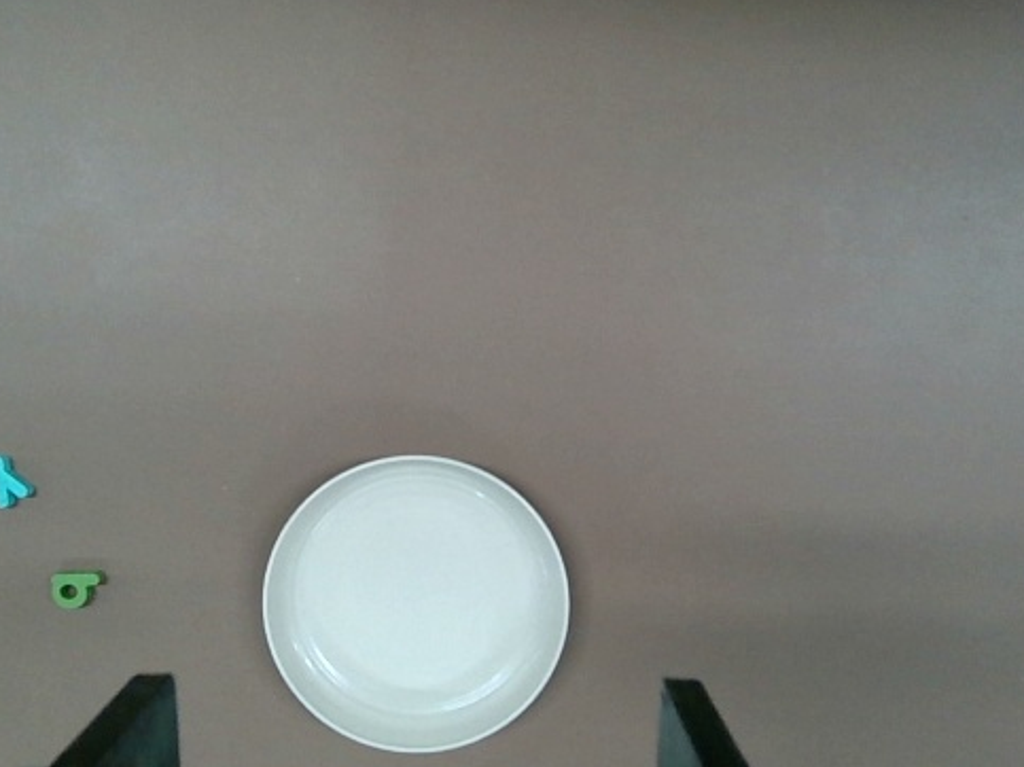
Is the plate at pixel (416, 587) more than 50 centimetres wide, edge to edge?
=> nope
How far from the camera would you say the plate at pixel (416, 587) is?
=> approximately 549 millimetres
